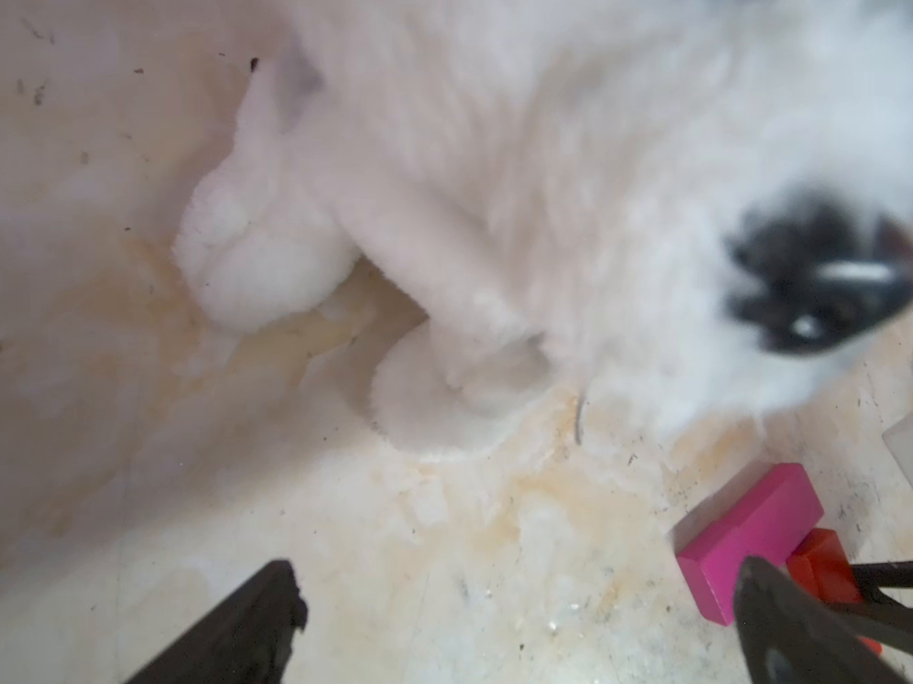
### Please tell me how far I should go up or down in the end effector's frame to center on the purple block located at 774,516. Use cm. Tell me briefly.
Go 9.5 cm down.

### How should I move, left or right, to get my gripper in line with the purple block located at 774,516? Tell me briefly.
Hmm, right.

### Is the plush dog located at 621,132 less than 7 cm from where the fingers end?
No

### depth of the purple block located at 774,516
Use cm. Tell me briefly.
Depth: 22.7 cm.

